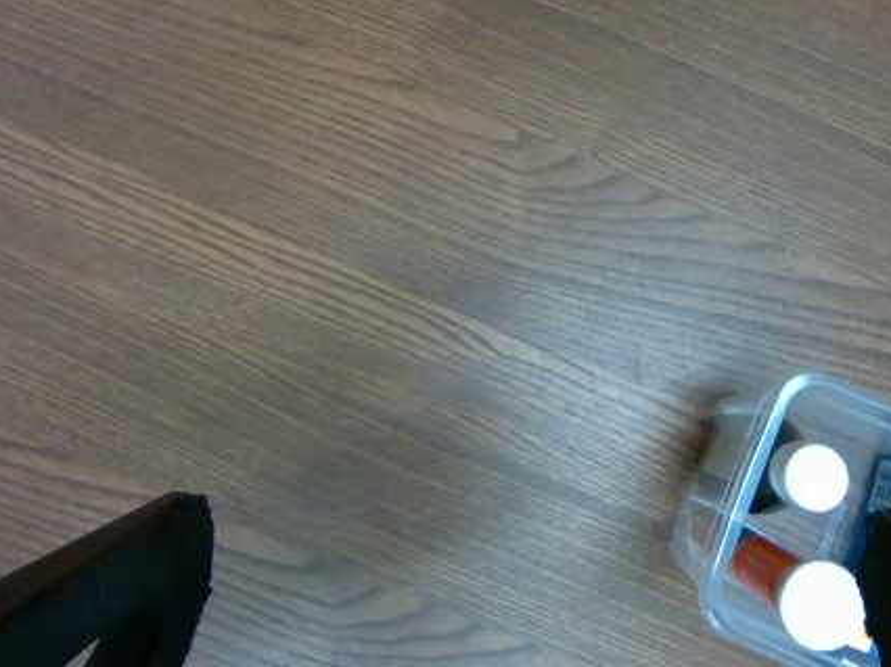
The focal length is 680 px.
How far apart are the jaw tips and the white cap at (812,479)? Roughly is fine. about 10 inches
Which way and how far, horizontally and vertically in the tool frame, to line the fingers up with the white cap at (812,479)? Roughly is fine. right 5 inches; down 5 inches
